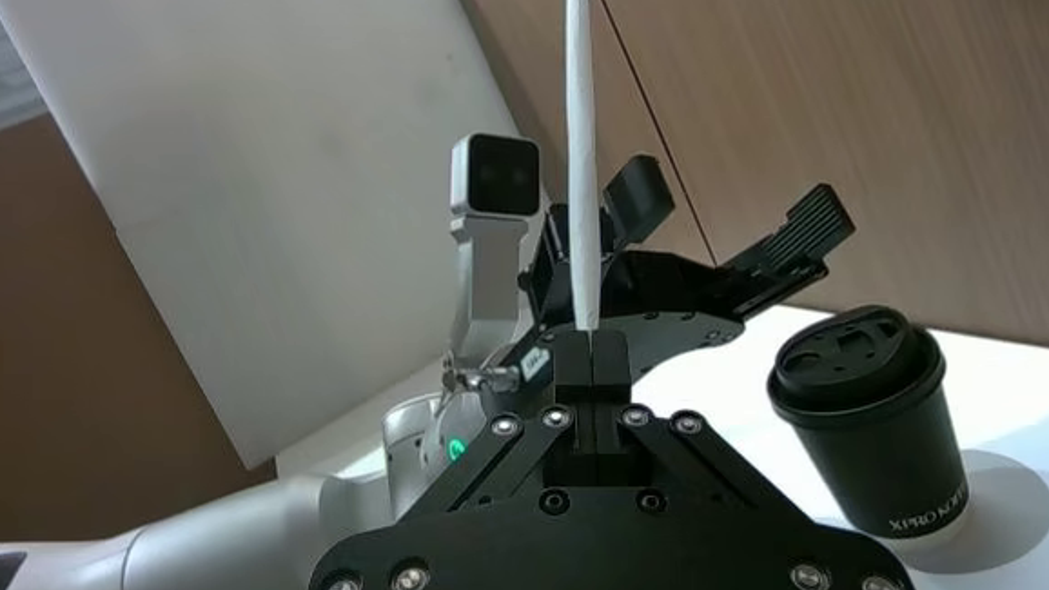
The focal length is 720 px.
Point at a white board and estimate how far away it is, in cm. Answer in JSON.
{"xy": [256, 64], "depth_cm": 90.1}
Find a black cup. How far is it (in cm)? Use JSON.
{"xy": [857, 378], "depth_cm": 34.3}
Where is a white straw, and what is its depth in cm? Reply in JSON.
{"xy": [583, 206], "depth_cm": 19.1}
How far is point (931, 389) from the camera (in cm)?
33.9
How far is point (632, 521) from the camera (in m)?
0.11
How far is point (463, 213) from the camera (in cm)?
35.8
